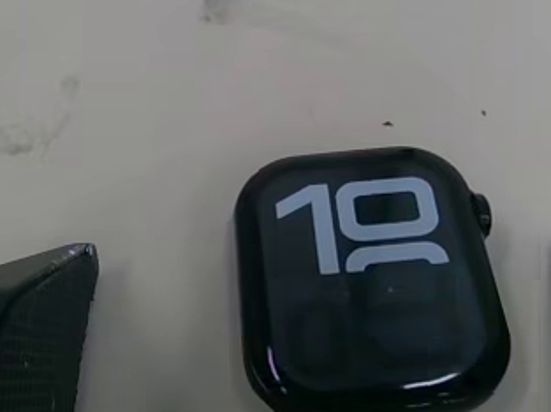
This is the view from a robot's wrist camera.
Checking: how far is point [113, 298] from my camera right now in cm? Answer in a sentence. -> Point [113, 298] sits 10 cm from the camera.
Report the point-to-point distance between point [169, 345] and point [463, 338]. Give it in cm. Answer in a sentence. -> Point [169, 345] and point [463, 338] are 4 cm apart.
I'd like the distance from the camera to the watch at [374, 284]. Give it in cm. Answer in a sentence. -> The watch at [374, 284] has a depth from the camera of 9 cm.
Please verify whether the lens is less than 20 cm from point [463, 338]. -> yes
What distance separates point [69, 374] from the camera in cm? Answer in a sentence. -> The z-distance from the camera to point [69, 374] is 9 cm.
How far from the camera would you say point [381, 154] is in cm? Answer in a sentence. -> Point [381, 154] lies at roughly 11 cm from the camera.
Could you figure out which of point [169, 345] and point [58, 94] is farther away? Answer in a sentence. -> In this photo, of point [169, 345] and point [58, 94], the more distant one is point [58, 94].
